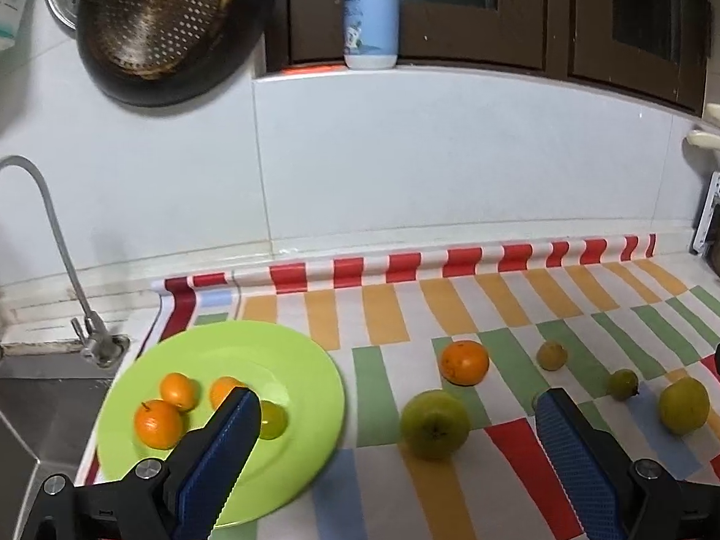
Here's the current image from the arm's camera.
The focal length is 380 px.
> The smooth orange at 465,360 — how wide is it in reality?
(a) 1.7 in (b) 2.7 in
a
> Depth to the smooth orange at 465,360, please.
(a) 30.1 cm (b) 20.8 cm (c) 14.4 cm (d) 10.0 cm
a
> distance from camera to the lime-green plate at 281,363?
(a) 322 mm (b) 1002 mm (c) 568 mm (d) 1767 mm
a
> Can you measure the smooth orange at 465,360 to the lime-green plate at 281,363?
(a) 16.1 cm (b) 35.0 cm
a
